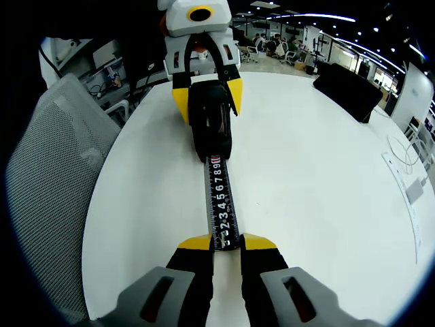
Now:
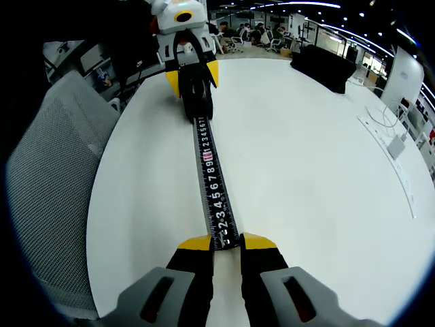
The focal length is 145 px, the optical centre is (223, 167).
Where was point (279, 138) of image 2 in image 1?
[307, 193]
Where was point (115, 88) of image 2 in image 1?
[125, 89]
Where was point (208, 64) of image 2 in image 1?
[229, 83]
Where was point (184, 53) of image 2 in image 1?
[198, 59]
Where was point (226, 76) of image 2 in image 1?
[245, 94]
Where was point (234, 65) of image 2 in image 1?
[253, 80]
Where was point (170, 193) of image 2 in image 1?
hidden
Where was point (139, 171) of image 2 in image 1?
[136, 218]
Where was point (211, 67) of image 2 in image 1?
[232, 88]
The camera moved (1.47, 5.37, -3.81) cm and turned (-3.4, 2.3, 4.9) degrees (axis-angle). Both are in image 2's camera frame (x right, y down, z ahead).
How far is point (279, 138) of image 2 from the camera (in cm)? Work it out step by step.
Same point in image 1: (307, 193)
Lens distortion: too large to triangulate
Depth by eye ≈ 18.9 cm
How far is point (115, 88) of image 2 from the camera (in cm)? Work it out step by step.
Same point in image 1: (125, 89)
Lens distortion: too large to triangulate
Depth by eye ≈ 77.5 cm
